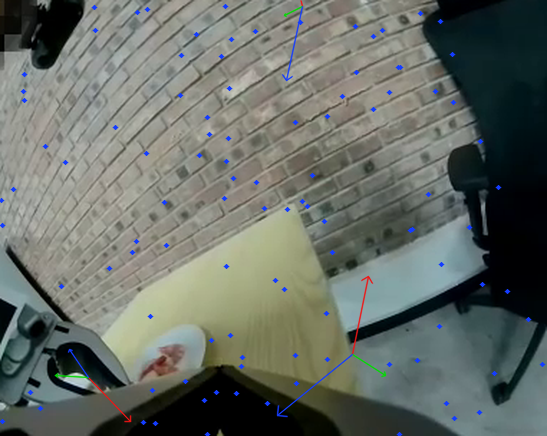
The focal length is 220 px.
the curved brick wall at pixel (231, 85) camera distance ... 0.631m
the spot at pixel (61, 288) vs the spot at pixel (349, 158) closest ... The spot at pixel (349, 158)
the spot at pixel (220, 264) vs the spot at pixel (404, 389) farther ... The spot at pixel (404, 389)
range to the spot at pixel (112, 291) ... 0.883m
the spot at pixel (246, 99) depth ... 0.647m
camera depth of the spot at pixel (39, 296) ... 0.825m
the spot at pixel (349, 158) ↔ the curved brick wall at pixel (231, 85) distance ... 0.425m
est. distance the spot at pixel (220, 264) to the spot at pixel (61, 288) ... 1.315m
